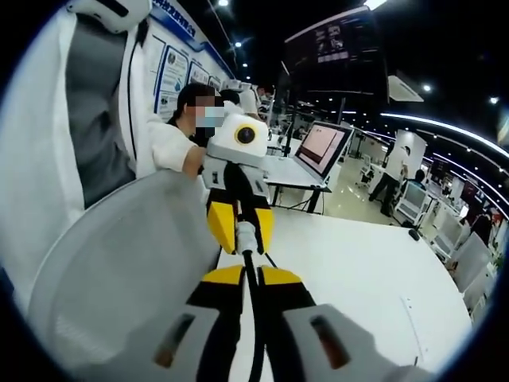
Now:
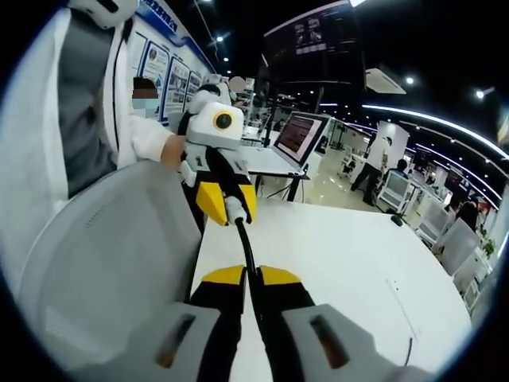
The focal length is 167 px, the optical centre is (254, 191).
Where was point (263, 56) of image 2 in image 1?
[283, 64]
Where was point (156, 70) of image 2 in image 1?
[175, 74]
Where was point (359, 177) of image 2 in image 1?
[377, 188]
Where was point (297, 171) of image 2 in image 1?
[319, 183]
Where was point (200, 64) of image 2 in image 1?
[219, 70]
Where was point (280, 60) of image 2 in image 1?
[301, 68]
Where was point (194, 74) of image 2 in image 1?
[213, 79]
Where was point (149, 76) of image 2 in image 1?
[168, 80]
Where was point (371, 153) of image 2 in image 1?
[389, 163]
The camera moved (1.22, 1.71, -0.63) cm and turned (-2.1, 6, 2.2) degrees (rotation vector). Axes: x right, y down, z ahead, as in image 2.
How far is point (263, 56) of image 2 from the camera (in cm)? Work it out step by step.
Match in image 1: (283, 64)
Lens distortion: too large to triangulate
Depth ~ 104.2 cm
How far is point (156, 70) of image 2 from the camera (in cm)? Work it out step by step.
Match in image 1: (175, 74)
Lens distortion: too large to triangulate
Depth ~ 148.4 cm
